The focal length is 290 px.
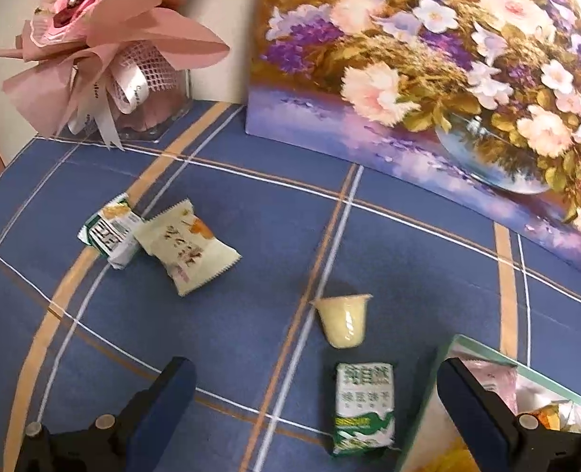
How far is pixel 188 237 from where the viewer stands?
9.60 inches

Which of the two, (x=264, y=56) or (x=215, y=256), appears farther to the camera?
(x=264, y=56)

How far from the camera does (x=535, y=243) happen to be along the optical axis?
302mm

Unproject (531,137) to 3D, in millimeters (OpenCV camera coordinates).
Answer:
(265, -126, 233)

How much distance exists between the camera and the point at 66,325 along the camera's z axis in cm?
20.4

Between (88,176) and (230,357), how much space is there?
1.024 feet

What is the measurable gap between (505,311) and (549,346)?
79 millimetres

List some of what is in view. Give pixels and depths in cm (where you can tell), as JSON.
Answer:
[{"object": "bench", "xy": [411, 246], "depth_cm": 27.7}, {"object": "box", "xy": [446, 355]}, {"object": "green biscuit packet", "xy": [366, 409], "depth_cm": 16.3}, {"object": "jelly cup", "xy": [344, 322], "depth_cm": 19.6}]

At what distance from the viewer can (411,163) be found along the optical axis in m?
0.319

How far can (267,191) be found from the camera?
309 mm

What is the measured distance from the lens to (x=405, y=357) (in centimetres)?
20.9

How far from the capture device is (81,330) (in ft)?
0.669

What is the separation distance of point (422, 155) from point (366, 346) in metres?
0.227

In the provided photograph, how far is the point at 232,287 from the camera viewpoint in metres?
0.240

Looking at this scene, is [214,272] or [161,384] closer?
[161,384]

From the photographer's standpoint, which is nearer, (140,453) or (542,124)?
(140,453)

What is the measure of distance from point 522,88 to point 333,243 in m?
0.274

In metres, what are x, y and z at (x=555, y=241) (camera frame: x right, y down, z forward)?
(0.369, -0.009, 0.283)
